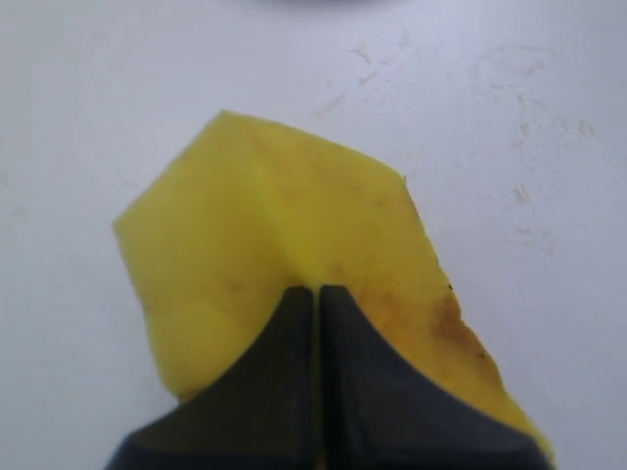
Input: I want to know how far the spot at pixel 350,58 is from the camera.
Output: Approximately 0.279 m
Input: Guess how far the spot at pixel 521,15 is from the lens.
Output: Approximately 0.271 m
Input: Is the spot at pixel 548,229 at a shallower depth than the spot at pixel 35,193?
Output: Yes
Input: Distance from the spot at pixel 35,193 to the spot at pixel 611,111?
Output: Approximately 0.321 m
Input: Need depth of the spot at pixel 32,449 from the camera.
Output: Approximately 0.251 m
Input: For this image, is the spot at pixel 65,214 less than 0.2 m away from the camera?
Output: No
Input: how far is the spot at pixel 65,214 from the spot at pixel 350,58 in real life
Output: Approximately 0.187 m
